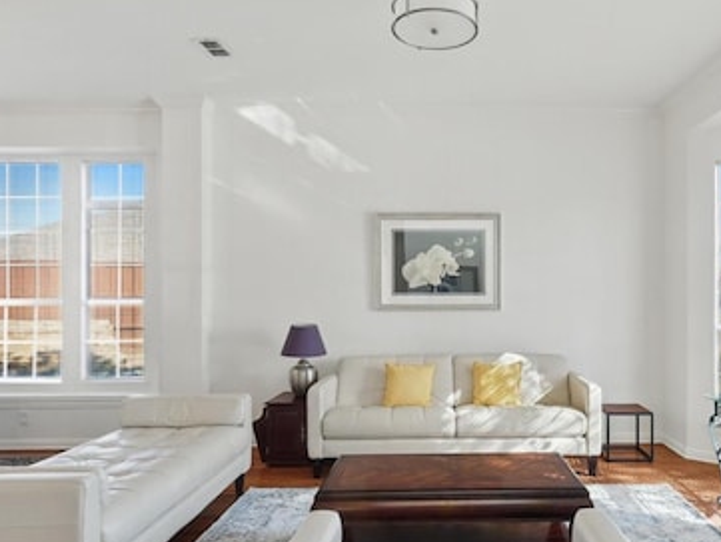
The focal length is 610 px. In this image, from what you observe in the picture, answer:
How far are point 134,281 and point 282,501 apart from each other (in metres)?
2.68

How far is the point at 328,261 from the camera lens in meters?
5.28

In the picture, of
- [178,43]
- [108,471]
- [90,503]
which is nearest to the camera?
[90,503]

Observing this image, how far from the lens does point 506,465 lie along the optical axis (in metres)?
2.81

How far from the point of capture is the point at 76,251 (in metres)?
5.74

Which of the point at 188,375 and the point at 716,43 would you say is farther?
the point at 188,375

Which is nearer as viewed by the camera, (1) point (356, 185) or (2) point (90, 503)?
(2) point (90, 503)

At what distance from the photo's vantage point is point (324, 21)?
12.1ft

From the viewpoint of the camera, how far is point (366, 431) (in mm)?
4326

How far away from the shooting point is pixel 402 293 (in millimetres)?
5164

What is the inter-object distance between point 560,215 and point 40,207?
4.52m

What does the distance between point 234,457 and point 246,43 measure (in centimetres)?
258

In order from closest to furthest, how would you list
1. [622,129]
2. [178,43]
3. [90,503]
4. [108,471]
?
[90,503] → [108,471] → [178,43] → [622,129]

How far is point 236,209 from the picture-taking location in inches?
212

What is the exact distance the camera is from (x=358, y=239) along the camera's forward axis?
525 cm

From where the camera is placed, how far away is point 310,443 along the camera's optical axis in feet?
14.4

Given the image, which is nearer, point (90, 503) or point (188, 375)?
point (90, 503)

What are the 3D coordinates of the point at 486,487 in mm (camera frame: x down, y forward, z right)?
(911, 2490, 535)

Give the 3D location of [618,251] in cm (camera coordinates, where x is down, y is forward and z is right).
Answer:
(-17, 495, 221)

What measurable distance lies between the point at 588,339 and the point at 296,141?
298 centimetres

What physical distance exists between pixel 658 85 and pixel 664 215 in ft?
3.61

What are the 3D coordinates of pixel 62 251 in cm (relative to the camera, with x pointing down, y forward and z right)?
(-16, 578, -251)

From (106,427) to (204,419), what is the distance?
6.39ft
